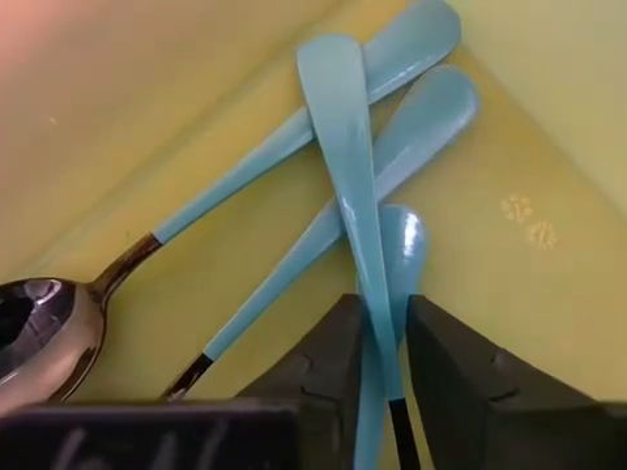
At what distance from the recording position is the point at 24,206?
9.8cm

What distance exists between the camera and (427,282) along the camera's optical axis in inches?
4.25

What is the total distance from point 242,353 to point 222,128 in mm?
58

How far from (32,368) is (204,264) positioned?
4.2 cm

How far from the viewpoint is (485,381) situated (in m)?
0.061

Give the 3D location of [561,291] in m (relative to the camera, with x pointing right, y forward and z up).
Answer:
(0.065, 0.106, -0.015)

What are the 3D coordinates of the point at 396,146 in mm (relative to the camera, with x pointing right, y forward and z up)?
(21, 106, 22)

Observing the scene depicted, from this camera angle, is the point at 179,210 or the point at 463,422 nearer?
the point at 463,422

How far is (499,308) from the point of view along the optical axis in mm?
106

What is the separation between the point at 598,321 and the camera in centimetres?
10.4

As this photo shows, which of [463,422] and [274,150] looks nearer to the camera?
[463,422]

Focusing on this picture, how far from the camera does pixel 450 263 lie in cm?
10.8

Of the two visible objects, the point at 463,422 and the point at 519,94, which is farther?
the point at 519,94

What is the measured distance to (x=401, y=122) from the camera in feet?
0.350

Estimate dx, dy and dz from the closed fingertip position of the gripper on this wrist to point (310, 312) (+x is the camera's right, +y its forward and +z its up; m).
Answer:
(-0.019, 0.000, 0.000)

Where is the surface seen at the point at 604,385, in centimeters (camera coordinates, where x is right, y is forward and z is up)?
(7.5, 10.3, -3.9)

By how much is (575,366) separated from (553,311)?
15mm

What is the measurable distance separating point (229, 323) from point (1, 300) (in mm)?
51

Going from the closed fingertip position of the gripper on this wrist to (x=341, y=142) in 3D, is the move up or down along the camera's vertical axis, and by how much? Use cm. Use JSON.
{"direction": "up", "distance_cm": 4.3}

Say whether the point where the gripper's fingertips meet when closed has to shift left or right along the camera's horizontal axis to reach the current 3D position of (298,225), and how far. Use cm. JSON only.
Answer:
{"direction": "left", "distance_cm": 2.2}

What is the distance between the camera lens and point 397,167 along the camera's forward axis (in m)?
0.105

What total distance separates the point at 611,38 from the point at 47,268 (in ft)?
0.528

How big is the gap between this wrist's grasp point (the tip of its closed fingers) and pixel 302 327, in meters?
0.022

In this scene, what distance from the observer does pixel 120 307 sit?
0.364ft

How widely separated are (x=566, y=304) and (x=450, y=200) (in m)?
0.041
